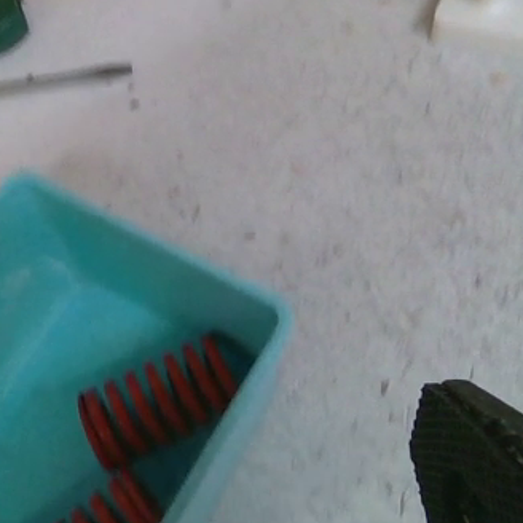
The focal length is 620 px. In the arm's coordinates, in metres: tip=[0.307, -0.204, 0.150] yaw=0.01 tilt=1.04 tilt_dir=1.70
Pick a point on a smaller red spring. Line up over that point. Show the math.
Smaller red spring: pixel (123, 432)
Spot straight below the gripper: (266, 517)
Offset right in the image: about -0.043 m
Offset up in the image: about 0.022 m
Image right, in the arm's axes = (cos(yaw), sin(yaw)) = (cos(0.01), sin(0.01)) = (1.000, 0.010)
Image up, in the arm's axes = (-sin(yaw), cos(yaw)) = (-0.010, 1.000)
Move = offset right * image right + offset up * image up = -0.043 * (1.000, 0.010) + 0.022 * (-0.010, 1.000) = (-0.043, 0.022) m
New position = tip + move = (0.307, -0.204) + (-0.043, 0.022) = (0.264, -0.182) m
Distance to move = sqrt((-0.043)^2 + 0.022^2) = 0.048 m
Lined up to begin with (within 0.02 m)? 0.048 >= 0.02, so no
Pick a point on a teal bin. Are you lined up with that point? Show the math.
Teal bin: pixel (51, 302)
Spot straight below the gripper: (266, 517)
Offset right in the image: about -0.081 m
Offset up in the image: about 0.080 m
Image right, in the arm's axes = (cos(yaw), sin(yaw)) = (cos(0.01), sin(0.01)) = (1.000, 0.010)
Image up, in the arm's axes = (-sin(yaw), cos(yaw)) = (-0.010, 1.000)
Move = offset right * image right + offset up * image up = -0.081 * (1.000, 0.010) + 0.080 * (-0.010, 1.000) = (-0.082, 0.079) m
New position = tip + move = (0.307, -0.204) + (-0.082, 0.079) = (0.225, -0.125) m
Distance to move = sqrt((-0.082)^2 + 0.079^2) = 0.114 m
Lined up (within 0.02 m)? 0.114 >= 0.02, so no
